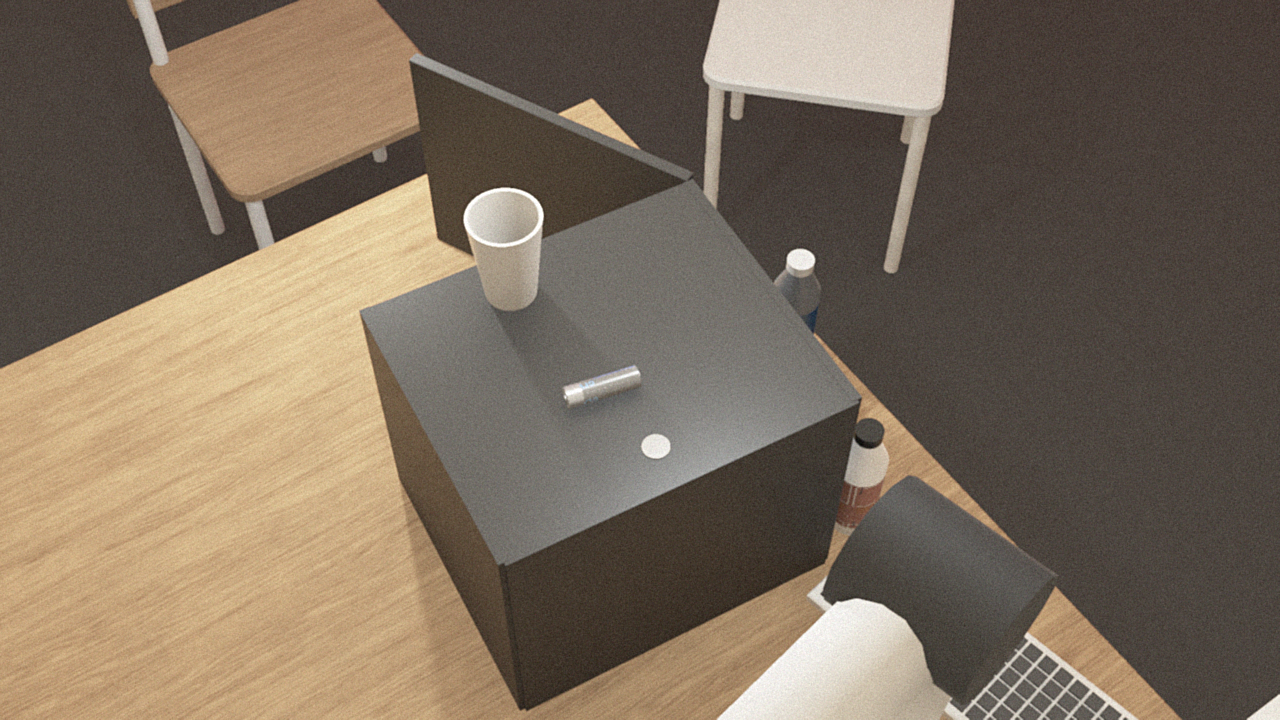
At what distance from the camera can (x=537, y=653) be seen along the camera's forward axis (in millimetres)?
1388

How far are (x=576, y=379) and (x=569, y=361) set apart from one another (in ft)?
0.072

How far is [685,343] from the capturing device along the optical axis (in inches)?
54.27

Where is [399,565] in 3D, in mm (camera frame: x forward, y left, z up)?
(1573, 259, -221)

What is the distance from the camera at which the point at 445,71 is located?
160.5 centimetres

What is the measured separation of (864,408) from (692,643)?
364 mm

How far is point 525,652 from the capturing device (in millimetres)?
1374

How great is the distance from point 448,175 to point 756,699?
0.954 meters

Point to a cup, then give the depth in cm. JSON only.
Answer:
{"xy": [509, 261], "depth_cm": 133.3}

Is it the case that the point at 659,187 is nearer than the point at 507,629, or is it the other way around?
the point at 507,629

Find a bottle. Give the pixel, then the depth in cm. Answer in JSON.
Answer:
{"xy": [862, 475], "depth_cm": 150.4}

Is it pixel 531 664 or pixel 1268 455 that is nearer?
pixel 531 664

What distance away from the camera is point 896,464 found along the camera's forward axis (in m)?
1.654

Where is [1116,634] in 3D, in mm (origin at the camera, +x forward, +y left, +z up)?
(2497, -814, -469)

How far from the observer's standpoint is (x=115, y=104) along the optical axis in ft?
10.745

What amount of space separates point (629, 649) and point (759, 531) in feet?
0.614

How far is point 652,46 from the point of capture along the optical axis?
3.399 meters

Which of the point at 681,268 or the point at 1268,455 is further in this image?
the point at 1268,455

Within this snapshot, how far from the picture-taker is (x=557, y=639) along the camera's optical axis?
1.387 meters
